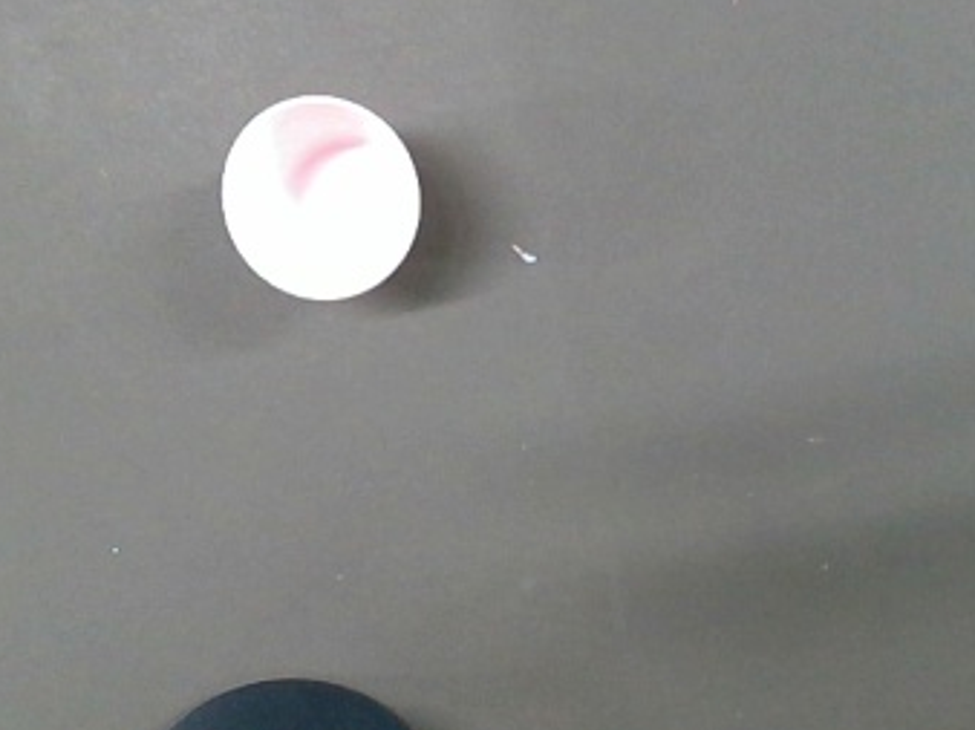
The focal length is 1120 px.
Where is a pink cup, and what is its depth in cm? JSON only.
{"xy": [321, 197], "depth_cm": 50.1}
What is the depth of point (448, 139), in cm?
50.2
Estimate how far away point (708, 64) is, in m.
0.494
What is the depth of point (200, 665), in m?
0.566
